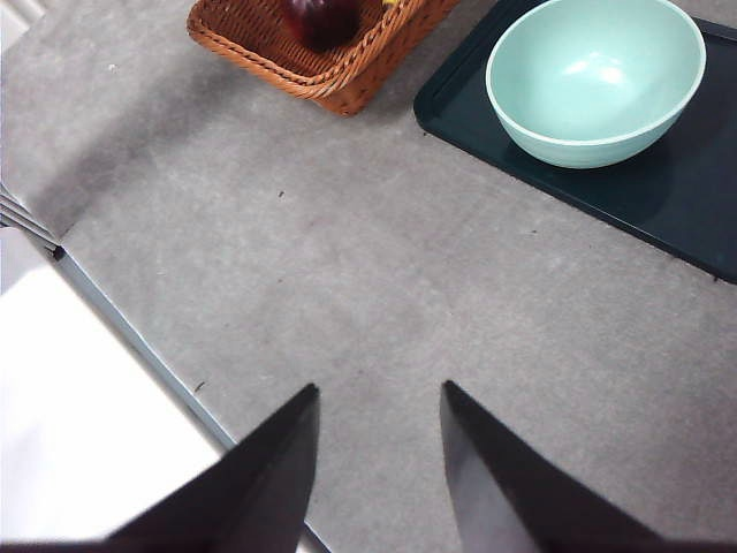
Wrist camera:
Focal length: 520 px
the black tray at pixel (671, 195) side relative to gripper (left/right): Right.
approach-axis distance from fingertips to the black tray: 20.7 cm.
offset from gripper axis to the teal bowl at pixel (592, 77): Right 14.7 cm, up 6.9 cm.
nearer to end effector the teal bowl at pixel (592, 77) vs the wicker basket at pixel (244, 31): The teal bowl.
